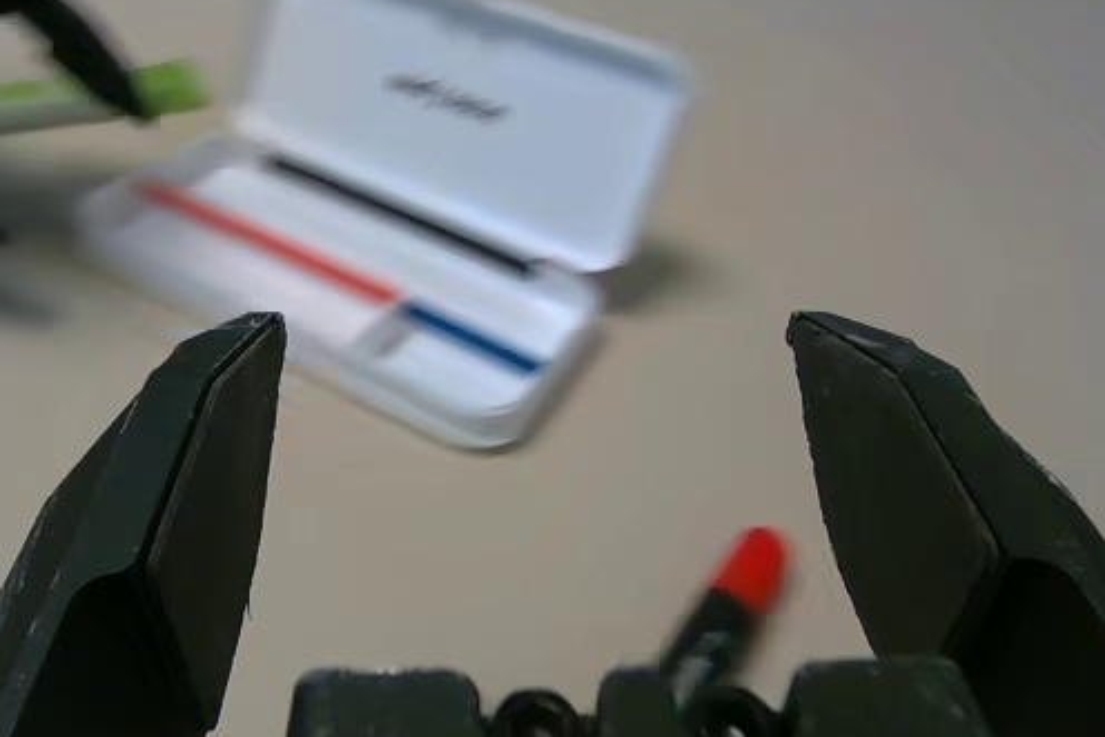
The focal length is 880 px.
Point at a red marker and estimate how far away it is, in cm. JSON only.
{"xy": [707, 651], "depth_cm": 22.0}
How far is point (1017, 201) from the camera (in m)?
0.440
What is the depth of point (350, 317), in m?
0.315
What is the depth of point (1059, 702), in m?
0.071
